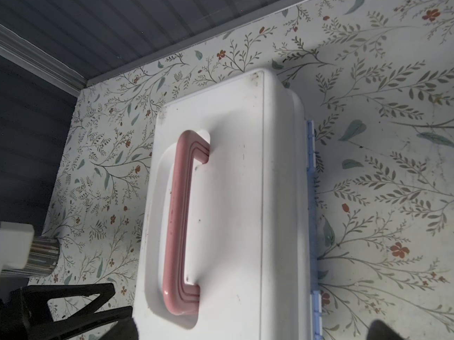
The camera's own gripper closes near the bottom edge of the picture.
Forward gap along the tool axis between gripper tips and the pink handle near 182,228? Approx. 8 centimetres
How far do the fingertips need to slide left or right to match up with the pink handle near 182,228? 5 centimetres to the left
